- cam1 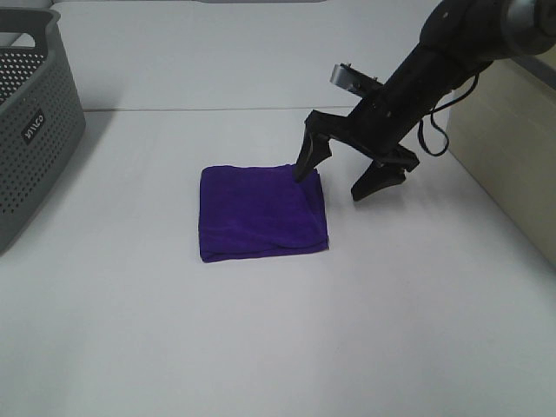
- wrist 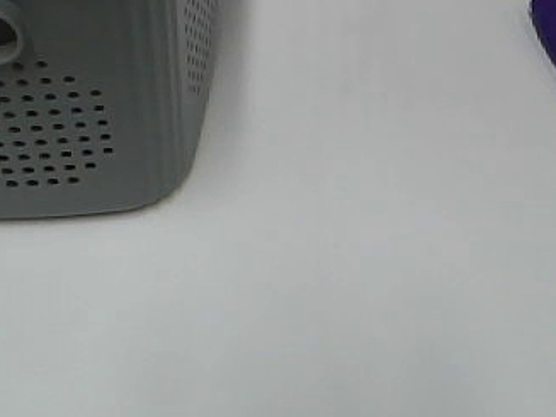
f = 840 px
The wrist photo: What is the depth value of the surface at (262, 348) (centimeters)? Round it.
Close to 40 cm.
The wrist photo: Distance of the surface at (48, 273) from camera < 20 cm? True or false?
False
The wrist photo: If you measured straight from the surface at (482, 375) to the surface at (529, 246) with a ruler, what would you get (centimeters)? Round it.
Best guess: 8 cm.
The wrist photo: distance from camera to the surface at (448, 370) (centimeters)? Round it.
The depth is 40 cm.
